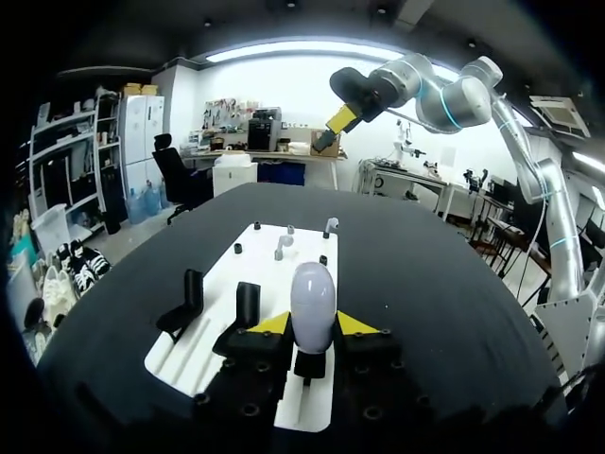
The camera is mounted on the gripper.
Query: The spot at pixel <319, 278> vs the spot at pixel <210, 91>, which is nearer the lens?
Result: the spot at pixel <319, 278>
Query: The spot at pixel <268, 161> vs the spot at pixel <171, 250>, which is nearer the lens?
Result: the spot at pixel <171, 250>
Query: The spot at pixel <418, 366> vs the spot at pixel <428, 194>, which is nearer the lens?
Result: the spot at pixel <418, 366>
